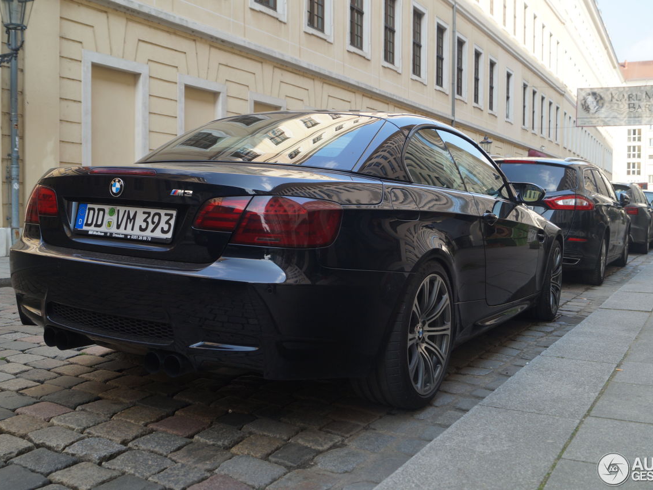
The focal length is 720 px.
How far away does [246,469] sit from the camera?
274 cm

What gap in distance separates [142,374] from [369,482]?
1828 mm

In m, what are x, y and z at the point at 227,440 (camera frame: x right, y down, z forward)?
(-0.42, 0.83, 3.05)

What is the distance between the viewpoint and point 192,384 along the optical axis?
386cm

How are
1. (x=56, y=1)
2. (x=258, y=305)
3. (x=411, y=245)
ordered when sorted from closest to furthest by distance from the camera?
(x=258, y=305) → (x=411, y=245) → (x=56, y=1)

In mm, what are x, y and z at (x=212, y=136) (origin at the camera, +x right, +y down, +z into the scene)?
(-630, -598, 3964)

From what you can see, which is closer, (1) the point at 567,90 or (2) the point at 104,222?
(2) the point at 104,222

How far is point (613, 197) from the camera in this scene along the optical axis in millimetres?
10261

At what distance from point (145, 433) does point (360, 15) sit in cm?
1963

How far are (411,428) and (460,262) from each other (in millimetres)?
1035

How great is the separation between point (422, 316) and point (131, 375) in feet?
5.47

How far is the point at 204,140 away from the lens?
3.93 meters

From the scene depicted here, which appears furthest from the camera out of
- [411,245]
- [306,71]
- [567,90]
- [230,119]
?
[567,90]

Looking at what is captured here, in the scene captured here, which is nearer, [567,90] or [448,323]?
[448,323]

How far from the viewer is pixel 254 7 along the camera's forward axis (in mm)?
15764

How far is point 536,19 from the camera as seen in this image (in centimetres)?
4260

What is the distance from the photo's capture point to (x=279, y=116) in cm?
414

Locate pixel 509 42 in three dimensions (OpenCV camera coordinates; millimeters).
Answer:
(9076, -10080, 36009)

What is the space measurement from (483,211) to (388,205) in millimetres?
1292

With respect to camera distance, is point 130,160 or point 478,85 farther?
point 478,85

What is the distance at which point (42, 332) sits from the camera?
5.19m

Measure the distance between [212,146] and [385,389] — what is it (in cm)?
152

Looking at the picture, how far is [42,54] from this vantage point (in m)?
11.3
